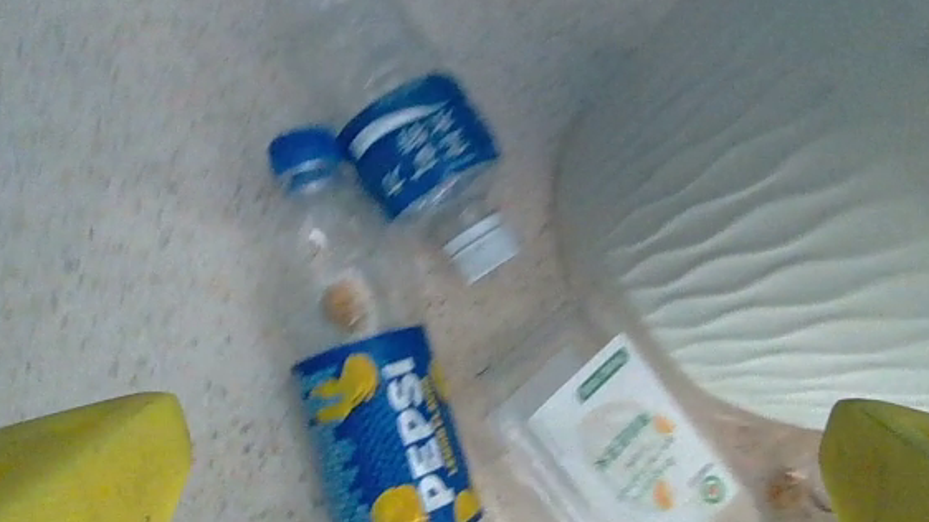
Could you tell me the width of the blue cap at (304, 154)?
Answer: about 29 mm
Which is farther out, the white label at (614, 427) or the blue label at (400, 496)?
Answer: the white label
